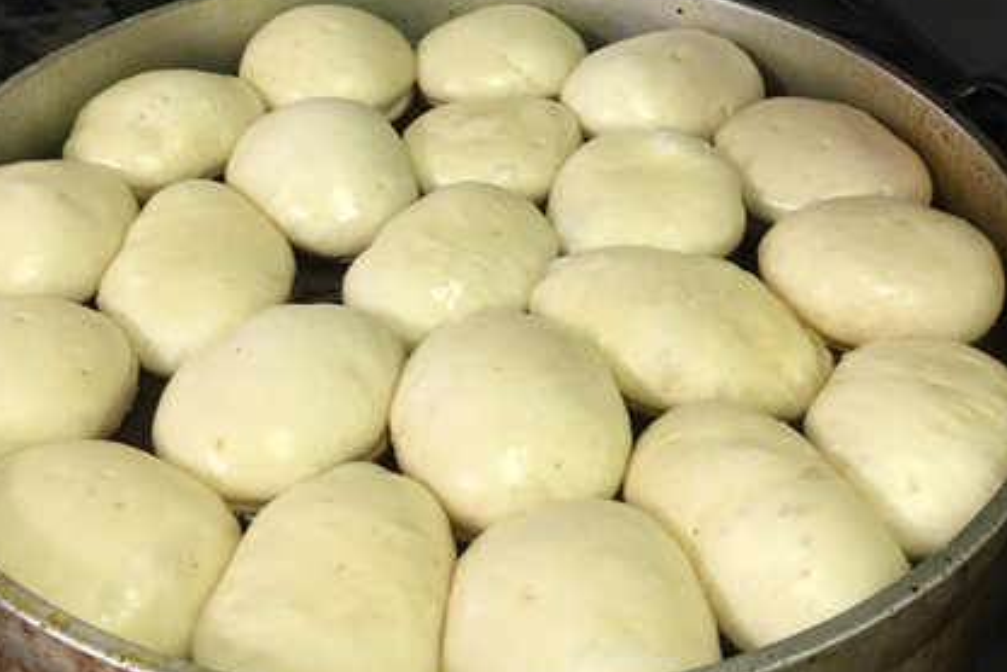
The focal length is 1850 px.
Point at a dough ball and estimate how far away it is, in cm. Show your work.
Position in the image: (684, 329)
Opposite edges: (542, 279), (824, 378)
Span in pixels = √((824 − 542)² + (378 − 279)²) = 299 px
Real span ≈ 12.0 cm
Depth = focal length × real span ÷ span in pixels = 1850 × 12.0 ÷ 299 = 74.2 cm
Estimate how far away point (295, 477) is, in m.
0.696
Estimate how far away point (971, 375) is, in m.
0.714
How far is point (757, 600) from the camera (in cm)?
64.3
